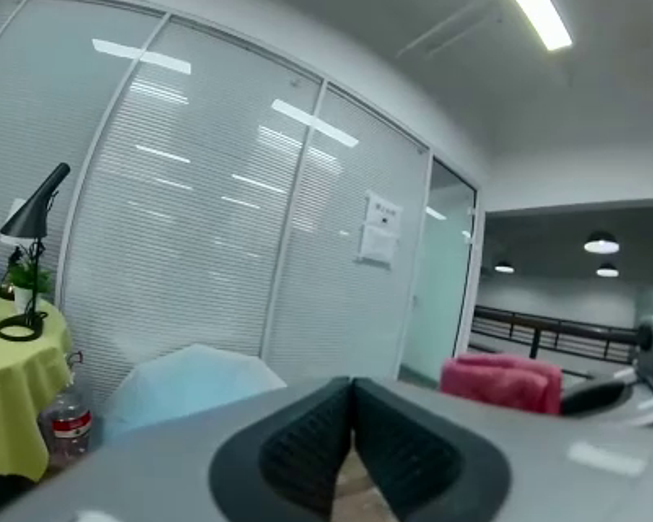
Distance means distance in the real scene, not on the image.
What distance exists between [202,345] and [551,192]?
332.3cm

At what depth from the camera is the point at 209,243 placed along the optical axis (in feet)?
4.222

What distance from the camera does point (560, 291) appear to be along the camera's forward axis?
3.272 m

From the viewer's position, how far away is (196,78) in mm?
1170

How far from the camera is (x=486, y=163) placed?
2.636 meters

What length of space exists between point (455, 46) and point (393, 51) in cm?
109.1

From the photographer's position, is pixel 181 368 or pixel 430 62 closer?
pixel 181 368

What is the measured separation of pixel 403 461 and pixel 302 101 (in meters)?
1.859

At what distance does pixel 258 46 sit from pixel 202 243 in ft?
4.443

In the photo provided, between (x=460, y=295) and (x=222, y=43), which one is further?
(x=460, y=295)

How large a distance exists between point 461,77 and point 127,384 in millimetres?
4062

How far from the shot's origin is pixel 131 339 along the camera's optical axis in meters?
1.092

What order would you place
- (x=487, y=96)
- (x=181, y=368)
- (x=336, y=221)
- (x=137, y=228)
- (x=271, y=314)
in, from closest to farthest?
(x=181, y=368) → (x=137, y=228) → (x=271, y=314) → (x=336, y=221) → (x=487, y=96)

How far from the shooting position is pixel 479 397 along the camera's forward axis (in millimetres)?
115

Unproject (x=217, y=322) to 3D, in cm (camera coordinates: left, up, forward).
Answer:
(61.8, -35.1, 131.9)

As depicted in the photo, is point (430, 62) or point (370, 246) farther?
point (430, 62)

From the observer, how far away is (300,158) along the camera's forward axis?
1519mm

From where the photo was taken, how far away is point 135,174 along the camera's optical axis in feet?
3.547

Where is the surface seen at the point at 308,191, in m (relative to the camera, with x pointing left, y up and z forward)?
(0.118, 0.454, 1.554)

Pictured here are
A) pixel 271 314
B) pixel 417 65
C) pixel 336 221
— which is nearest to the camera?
pixel 271 314

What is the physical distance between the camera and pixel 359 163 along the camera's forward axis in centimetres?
173.3

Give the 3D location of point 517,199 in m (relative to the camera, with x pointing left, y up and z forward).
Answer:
(-2.149, 0.699, 2.278)

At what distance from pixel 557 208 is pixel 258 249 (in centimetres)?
288.2
